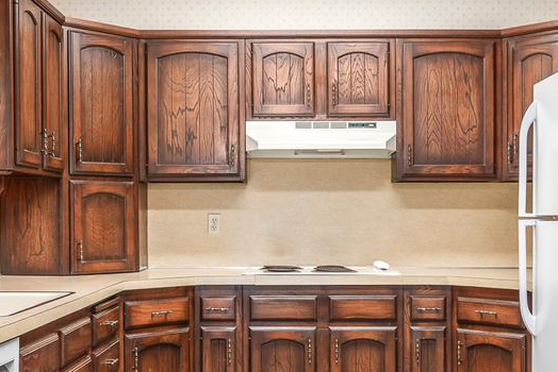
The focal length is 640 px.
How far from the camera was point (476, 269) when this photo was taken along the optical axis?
3.75 metres

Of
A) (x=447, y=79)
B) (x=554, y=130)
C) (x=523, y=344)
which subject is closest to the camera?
(x=554, y=130)

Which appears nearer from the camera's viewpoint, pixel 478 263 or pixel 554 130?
pixel 554 130

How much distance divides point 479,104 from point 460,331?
4.16ft

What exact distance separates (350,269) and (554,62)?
1.60 m

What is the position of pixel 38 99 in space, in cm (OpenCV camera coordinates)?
(-110, -40, 313)

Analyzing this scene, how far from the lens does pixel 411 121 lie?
3.56m

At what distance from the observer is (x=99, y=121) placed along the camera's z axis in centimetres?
355

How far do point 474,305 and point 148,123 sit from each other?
6.73 ft

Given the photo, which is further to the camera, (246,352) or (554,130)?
(246,352)

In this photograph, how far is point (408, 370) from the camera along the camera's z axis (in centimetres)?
325

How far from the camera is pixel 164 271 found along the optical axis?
3.80 m

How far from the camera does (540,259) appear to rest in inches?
92.0

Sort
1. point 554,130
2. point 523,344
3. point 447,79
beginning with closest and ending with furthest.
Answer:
point 554,130, point 523,344, point 447,79

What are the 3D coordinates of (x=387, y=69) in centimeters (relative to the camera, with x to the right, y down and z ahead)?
(62, -66, 359)

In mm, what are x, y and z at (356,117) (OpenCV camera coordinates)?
(442, -385, 3603)

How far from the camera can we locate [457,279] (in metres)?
3.23

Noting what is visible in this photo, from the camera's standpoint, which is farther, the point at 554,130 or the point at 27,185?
the point at 27,185

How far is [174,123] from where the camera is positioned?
3.71m

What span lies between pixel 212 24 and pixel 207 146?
813 millimetres

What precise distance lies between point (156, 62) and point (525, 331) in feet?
8.09

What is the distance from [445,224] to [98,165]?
2.02 metres

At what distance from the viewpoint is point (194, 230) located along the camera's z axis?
398 centimetres
